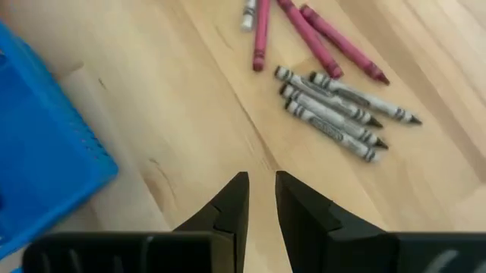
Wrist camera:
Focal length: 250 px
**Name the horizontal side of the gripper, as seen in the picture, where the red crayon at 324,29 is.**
right

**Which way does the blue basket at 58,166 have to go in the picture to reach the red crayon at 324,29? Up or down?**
up

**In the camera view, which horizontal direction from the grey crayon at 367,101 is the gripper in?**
left

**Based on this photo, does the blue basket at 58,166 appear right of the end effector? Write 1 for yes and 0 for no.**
0

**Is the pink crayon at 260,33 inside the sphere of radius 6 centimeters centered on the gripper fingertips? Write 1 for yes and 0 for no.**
0

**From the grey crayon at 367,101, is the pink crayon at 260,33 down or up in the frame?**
up

